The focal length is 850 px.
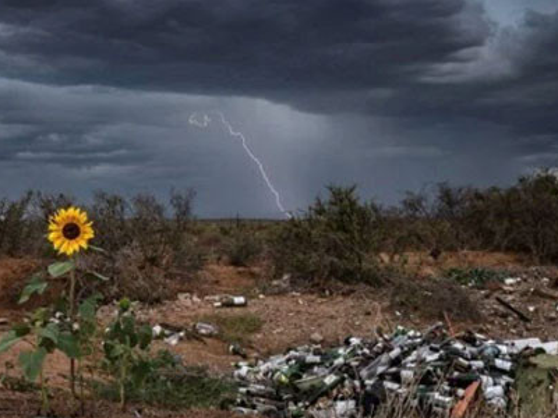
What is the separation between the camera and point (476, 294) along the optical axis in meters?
13.6

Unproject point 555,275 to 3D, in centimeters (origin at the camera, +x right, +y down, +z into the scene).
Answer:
(560, 135, 1786)

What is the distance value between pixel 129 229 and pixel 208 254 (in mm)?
2184

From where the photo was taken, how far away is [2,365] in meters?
7.81

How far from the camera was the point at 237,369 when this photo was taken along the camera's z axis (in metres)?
8.94

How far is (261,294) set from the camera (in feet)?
45.6

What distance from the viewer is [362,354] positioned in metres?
8.59

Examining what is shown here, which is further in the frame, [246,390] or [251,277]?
[251,277]

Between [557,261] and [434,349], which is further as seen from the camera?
[557,261]

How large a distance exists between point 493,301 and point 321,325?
3.07 m

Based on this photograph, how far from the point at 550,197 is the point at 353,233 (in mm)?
8997

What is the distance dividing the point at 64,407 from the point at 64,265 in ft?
3.26

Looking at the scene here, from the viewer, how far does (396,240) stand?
19.2 m

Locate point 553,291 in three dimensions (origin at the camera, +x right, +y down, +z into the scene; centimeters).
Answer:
(431, 131, 1387)

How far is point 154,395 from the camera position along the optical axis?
21.1 feet

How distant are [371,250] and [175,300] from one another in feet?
12.0

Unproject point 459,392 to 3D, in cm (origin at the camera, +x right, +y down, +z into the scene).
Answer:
(148, 151, 715)

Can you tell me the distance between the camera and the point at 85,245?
5257 millimetres

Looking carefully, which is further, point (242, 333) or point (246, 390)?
point (242, 333)

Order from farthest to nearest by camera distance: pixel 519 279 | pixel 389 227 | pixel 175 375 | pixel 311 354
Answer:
pixel 389 227 > pixel 519 279 > pixel 311 354 > pixel 175 375

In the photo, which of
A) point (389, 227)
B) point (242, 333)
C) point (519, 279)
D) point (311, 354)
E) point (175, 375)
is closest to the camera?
point (175, 375)

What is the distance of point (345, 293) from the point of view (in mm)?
13907

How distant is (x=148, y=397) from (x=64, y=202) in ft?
33.5
